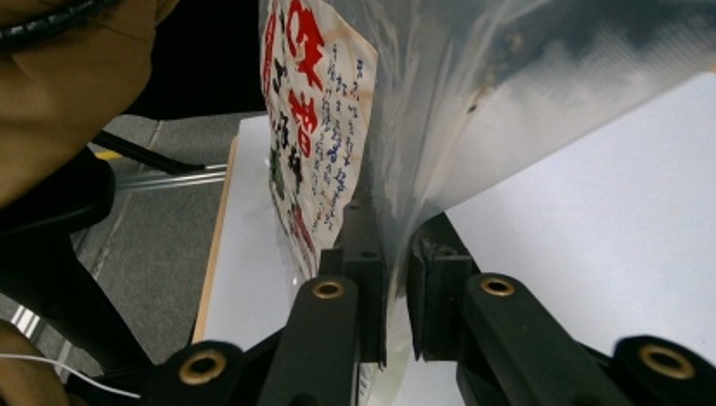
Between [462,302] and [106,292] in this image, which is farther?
[106,292]

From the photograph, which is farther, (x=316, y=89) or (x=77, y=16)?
(x=77, y=16)

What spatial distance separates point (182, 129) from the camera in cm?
152.9

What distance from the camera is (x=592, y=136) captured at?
0.314 metres

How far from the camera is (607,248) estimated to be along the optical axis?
246mm

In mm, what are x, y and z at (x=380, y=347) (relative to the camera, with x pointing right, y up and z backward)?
(5, -30, -77)

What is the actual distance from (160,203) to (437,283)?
1.377 meters

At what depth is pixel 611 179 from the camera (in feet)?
0.926

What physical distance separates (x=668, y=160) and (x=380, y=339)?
0.322 metres

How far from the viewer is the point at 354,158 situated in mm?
97

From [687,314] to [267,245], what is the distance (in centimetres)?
26.5

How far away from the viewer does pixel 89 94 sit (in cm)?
24.3

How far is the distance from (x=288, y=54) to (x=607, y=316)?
0.224 metres

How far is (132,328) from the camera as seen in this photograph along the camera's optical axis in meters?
0.986

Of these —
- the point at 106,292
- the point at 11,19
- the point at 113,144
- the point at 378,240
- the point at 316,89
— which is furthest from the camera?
the point at 113,144

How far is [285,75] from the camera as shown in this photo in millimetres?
146

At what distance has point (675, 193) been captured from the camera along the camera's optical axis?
268 mm

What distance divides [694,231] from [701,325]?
0.069 meters

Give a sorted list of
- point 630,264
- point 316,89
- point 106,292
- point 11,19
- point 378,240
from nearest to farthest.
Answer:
point 378,240 < point 316,89 < point 11,19 < point 630,264 < point 106,292

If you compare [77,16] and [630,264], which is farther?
[630,264]

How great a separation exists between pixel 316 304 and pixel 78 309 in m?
0.457

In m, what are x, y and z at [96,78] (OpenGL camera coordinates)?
(-0.170, 0.081, -0.242)

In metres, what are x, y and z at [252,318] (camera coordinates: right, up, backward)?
(-0.068, -0.075, -0.243)
